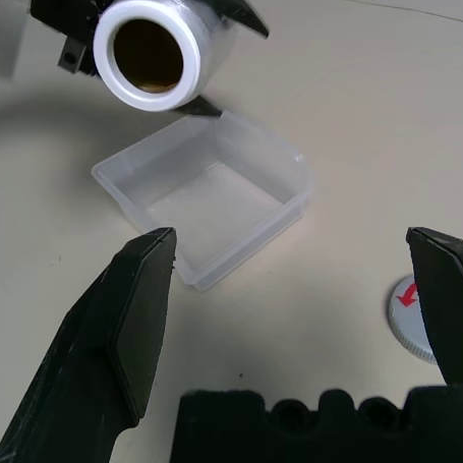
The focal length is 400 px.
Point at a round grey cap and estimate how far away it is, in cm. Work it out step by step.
Position in the image: (409, 321)
Endpoints: (397, 284), (416, 356)
Apparent span = sqrt((416 - 397)**2 + (356 - 284)**2) = 74 px
Actual span ~ 3.7 cm
Depth = focal length * actual span / apparent span = 400 * 3.7 / 74 = 20.0 cm
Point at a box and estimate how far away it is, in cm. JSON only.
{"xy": [211, 193], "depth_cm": 28.6}
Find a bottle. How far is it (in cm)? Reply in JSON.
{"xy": [148, 49], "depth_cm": 19.5}
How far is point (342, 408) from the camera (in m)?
0.061
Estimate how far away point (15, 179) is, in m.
0.329
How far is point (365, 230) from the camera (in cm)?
23.9
